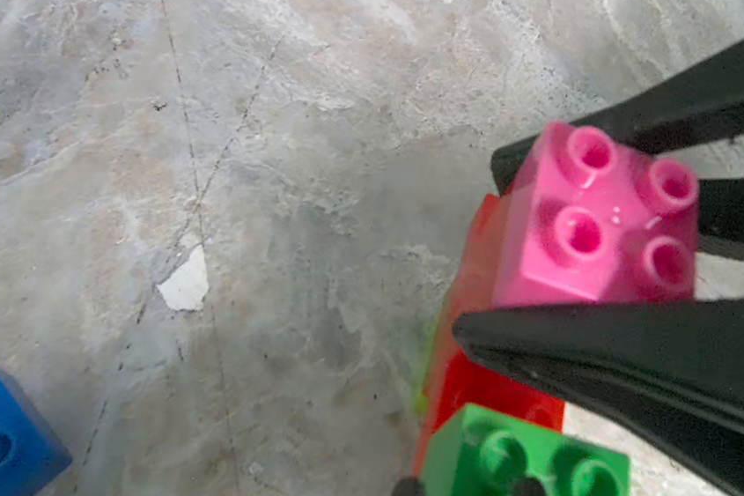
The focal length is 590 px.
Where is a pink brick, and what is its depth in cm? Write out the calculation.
Location: (604, 203)
Endpoints: (592, 302), (605, 134)
Apparent size = sqrt((605 - 592)^2 + (302 - 134)^2) = 169 px
Real size ≈ 2.7 cm
Depth = focal length * real size / apparent size = 590 * 2.7 / 169 = 9.4 cm
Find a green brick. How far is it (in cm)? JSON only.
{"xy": [492, 449], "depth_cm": 9.4}
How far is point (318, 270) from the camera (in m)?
0.203
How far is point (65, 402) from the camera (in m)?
0.169
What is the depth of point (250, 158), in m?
0.218
